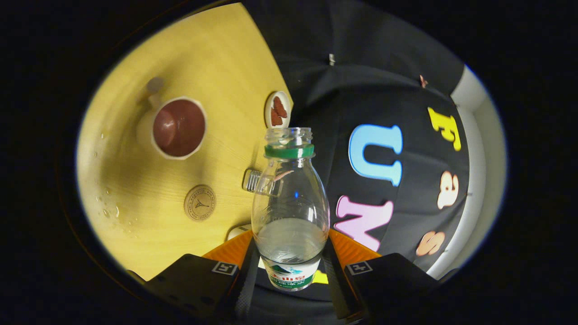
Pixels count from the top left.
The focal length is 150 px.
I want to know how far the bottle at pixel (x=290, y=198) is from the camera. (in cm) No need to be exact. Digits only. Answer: 9
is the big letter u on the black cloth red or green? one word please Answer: blue
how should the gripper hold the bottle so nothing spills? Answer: keep it upright and grip it gently, since it looks open and has liquid inside.
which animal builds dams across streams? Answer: the beaver
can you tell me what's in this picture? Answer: a gripper is holding a clear bottle in front of a light wooden table with a mug on it, next to a black cloth with colorful letters.
